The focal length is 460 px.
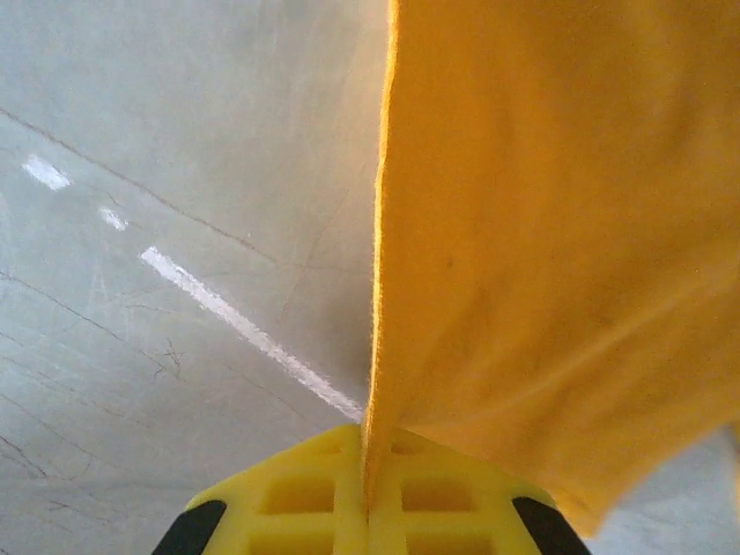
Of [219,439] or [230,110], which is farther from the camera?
[219,439]

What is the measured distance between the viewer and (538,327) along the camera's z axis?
128 mm

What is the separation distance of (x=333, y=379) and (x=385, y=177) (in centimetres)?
6.2

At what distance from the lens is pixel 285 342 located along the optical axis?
0.413 ft

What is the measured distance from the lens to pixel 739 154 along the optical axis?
113 mm

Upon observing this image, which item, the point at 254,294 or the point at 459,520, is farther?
the point at 254,294

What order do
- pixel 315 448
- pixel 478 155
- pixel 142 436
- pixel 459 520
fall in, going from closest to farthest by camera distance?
1. pixel 459 520
2. pixel 315 448
3. pixel 478 155
4. pixel 142 436

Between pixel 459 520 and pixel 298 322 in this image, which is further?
pixel 298 322

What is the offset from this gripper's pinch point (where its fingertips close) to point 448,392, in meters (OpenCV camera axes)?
(0.023, -0.004, 0.034)

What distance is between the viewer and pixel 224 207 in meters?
0.11

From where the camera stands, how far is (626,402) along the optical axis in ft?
0.48

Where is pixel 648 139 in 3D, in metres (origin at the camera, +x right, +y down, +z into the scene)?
(0.071, -0.035, 0.111)

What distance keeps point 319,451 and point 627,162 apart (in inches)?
3.98

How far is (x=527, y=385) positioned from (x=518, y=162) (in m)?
0.07

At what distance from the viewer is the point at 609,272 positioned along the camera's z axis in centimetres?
12.5

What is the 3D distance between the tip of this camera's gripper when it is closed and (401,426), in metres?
0.04

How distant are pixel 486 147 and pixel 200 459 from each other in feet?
0.41

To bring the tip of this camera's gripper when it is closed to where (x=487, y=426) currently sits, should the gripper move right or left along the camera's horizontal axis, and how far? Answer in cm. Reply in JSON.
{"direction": "right", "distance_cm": 3.8}

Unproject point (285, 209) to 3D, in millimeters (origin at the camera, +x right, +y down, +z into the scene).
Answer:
(-19, -17, 110)

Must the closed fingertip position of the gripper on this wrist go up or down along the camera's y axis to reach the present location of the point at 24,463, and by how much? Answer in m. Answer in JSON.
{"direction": "down", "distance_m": 0.020}

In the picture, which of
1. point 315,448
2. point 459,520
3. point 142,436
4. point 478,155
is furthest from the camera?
point 142,436

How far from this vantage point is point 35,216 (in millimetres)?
104

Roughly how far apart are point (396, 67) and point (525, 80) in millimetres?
30

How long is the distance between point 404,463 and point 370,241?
5.8 centimetres

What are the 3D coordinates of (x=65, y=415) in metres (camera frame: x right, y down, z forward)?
(-0.085, 0.039, 0.129)

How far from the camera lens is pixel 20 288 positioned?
11.1 centimetres

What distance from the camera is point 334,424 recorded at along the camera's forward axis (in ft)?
0.46
